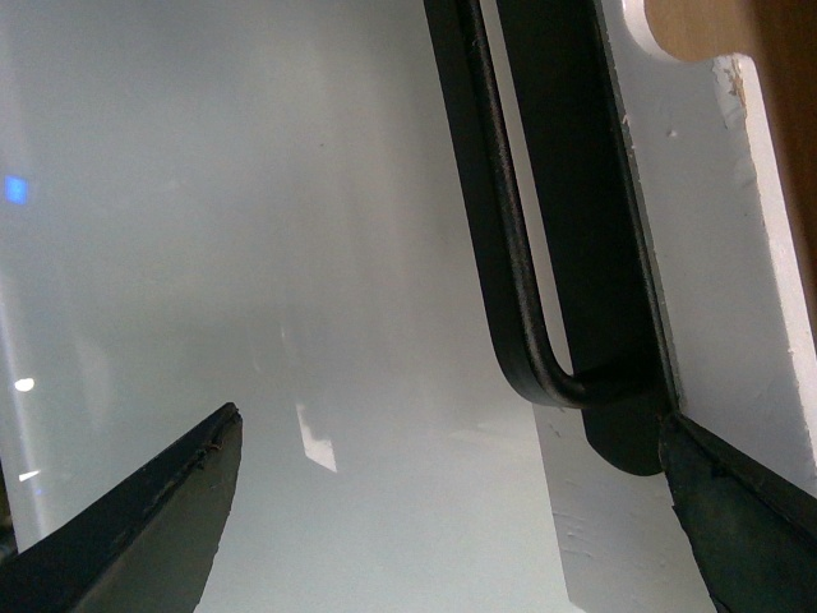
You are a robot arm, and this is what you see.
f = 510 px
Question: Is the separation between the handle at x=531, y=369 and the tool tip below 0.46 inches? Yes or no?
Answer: no

